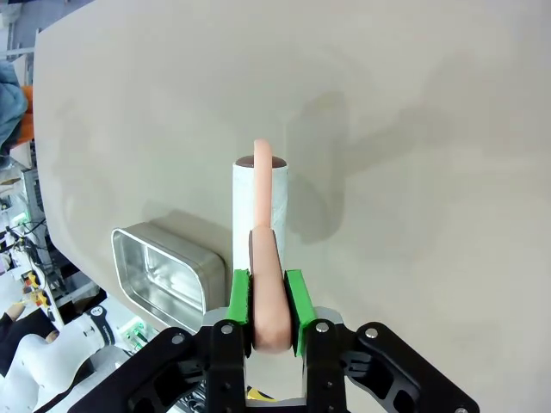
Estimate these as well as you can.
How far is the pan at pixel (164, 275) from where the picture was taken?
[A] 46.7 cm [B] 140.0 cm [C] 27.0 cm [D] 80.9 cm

A

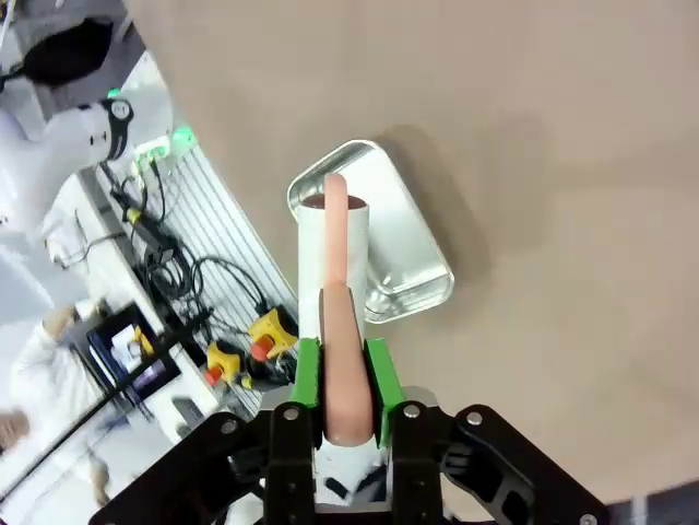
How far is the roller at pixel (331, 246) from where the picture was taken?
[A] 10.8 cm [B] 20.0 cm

B

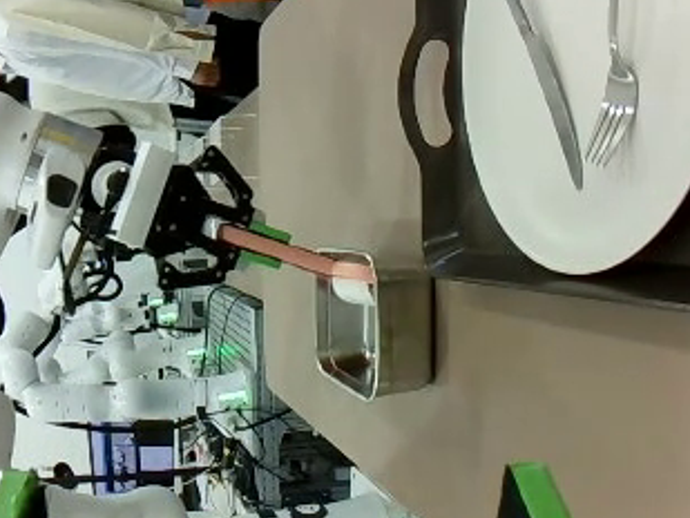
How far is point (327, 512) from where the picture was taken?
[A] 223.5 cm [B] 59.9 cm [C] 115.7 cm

C

